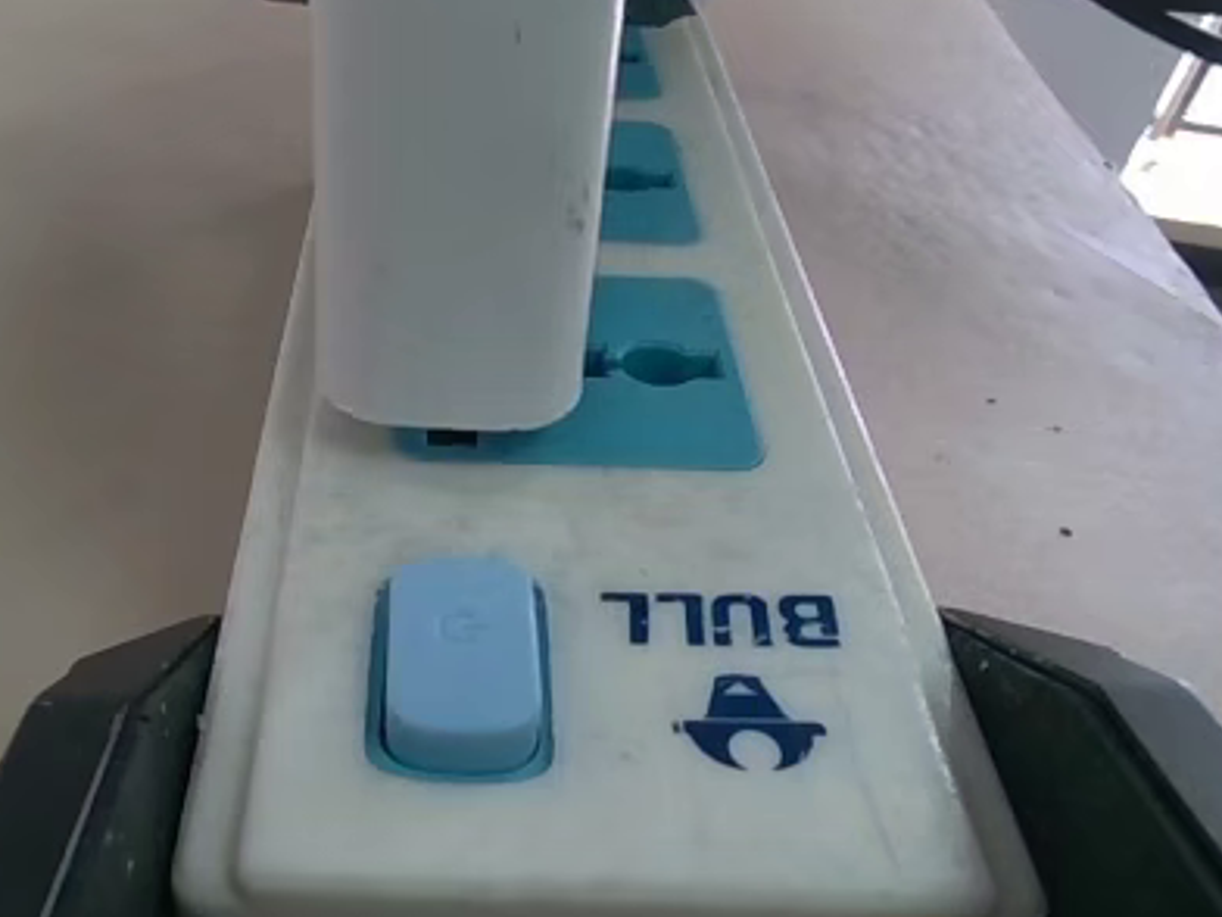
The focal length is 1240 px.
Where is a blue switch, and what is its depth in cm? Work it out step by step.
Position in the image: (462, 687)
Endpoints: (372, 667), (543, 667)
Size in the image = 543 - 372 = 171 px
Physical size ≈ 1.2 cm
Distance from the camera = focal length * physical size / size in the image = 1240 * 1.2 / 171 = 8.7 cm
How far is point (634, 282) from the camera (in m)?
0.13
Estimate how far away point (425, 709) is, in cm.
8.3
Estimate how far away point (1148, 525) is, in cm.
16.9
